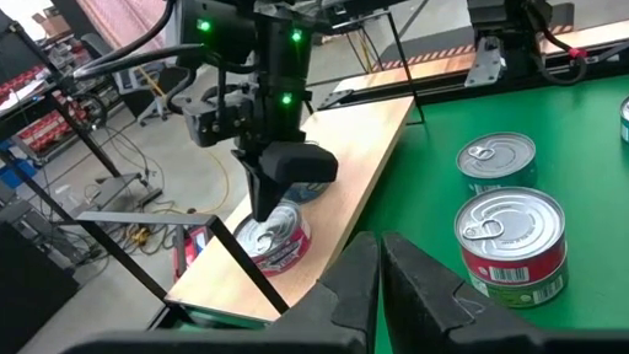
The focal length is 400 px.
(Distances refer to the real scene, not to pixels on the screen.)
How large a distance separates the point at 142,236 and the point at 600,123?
264.7 centimetres

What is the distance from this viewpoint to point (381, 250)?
9.3cm

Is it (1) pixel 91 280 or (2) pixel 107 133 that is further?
(2) pixel 107 133

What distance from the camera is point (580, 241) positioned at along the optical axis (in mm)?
343

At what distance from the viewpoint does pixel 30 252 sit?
7.341 ft

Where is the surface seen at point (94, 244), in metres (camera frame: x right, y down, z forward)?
(-1.493, 0.458, 2.812)

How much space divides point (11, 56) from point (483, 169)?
3207 mm

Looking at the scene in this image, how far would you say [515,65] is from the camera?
22.52 inches

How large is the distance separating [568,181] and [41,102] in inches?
127.56

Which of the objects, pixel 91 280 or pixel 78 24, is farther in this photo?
pixel 78 24

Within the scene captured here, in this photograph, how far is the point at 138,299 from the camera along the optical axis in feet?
6.906

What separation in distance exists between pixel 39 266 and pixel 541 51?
2594mm

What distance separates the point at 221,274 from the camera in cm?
46.2

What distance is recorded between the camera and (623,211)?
1.135 ft

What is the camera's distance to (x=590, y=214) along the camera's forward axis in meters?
0.360

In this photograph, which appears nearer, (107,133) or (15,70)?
(15,70)

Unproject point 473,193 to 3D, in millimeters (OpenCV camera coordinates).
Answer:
(182, 19, 443)
